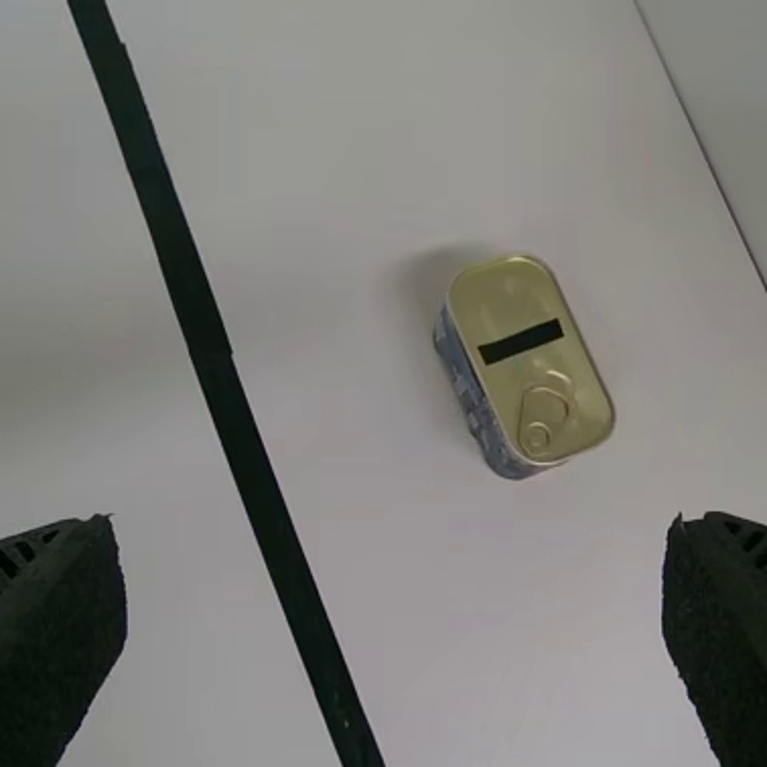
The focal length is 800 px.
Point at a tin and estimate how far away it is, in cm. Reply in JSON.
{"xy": [526, 362], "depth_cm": 37.1}
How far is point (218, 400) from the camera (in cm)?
38.1
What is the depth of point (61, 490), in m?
0.357
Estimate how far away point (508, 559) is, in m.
0.395
